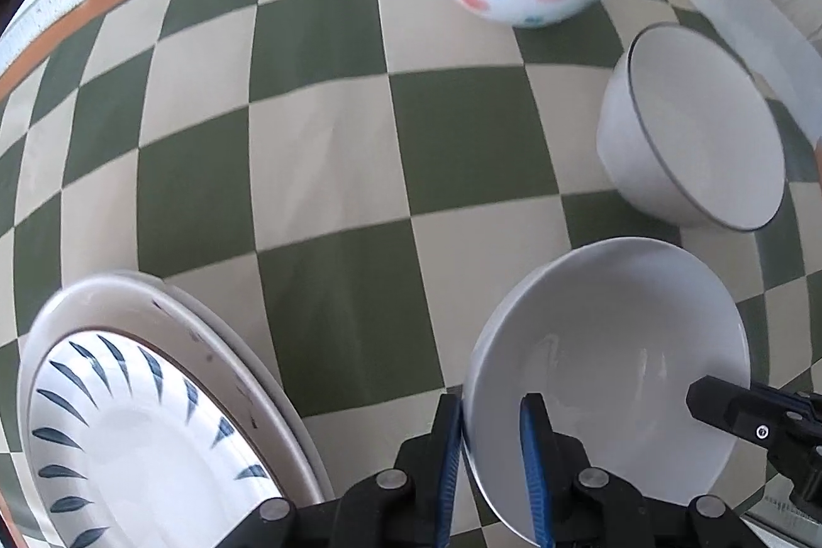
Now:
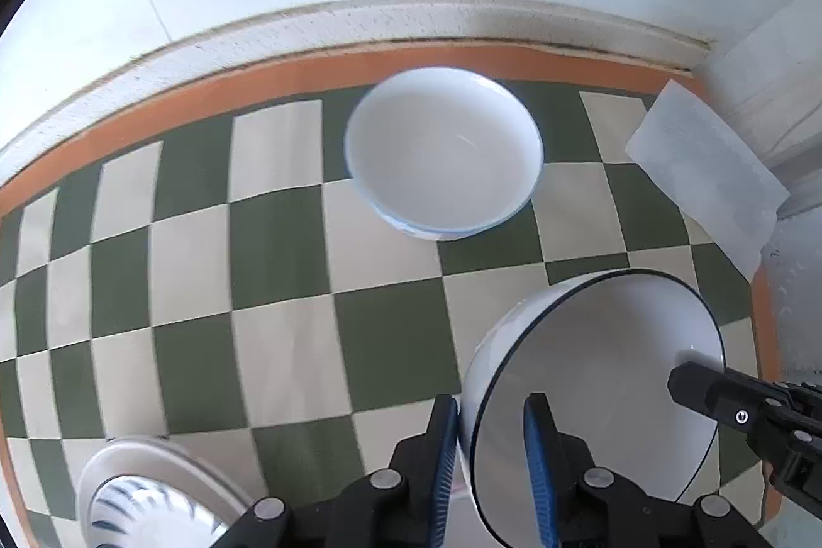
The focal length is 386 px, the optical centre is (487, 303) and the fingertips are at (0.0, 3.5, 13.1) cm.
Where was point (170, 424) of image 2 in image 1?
[148, 267]
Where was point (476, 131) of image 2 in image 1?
out of view
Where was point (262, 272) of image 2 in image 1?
[296, 60]
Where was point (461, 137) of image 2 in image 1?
out of view
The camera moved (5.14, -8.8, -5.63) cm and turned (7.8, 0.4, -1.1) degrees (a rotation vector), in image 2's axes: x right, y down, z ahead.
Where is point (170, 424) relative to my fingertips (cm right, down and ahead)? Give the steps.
Same point in image 1: (148, 267)
Lens distortion: too large to triangulate
Depth ≈ 19.6 cm
Right of the camera ≈ -22.7 cm
Down from the camera ≈ 8.7 cm
Offset = (right, down, depth) − fingertips = (-22.7, 8.7, 19.6) − (0.0, 3.5, 13.1) = (-22.7, 5.2, 6.5) cm
Between the fingers? no
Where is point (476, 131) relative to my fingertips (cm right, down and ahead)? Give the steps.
Same point in image 1: out of view, so can't triangulate
Depth ≈ 24.1 cm
Right of the camera ≈ -0.7 cm
Down from the camera ≈ -11.5 cm
Offset = (right, down, depth) − fingertips = (-0.7, -11.5, 24.1) − (0.0, 3.5, 13.1) = (-0.7, -15.0, 11.0) cm
Between the fingers? no
